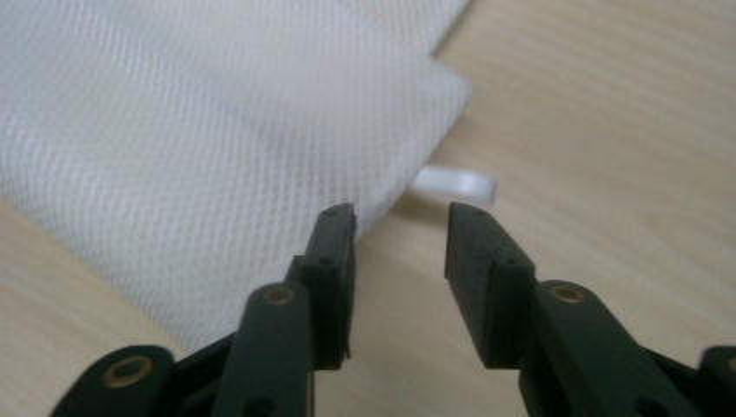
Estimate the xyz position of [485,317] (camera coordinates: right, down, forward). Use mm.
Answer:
(24, 22, 76)

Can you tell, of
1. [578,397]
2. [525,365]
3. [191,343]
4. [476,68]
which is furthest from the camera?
[476,68]

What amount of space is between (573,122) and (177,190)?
16.9cm

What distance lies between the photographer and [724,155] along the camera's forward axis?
0.166 metres

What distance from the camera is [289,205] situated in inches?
5.16

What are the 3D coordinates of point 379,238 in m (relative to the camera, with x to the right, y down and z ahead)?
(0.005, 0.013, 0.164)

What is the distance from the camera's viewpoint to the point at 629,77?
0.571ft

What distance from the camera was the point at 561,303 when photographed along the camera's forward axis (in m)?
0.067

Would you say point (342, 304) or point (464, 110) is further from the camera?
point (464, 110)

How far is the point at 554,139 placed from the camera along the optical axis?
169 millimetres

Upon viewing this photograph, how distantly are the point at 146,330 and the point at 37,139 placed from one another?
83 millimetres

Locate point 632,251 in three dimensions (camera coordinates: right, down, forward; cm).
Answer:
(11.3, 1.8, 16.0)

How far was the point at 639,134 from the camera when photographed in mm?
169

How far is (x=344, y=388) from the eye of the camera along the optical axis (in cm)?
15.3

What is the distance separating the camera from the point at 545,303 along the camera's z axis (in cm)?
6.7

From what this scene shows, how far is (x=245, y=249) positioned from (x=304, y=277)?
0.191 ft

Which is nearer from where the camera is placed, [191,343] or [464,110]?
[191,343]

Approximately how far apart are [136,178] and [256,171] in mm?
43

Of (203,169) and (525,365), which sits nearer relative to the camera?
(525,365)

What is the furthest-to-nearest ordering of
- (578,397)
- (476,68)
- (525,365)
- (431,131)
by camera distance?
(476,68) → (431,131) → (525,365) → (578,397)

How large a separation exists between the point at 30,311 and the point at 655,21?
310mm

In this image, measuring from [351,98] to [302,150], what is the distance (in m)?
0.034

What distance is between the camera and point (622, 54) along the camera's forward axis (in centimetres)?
17.6
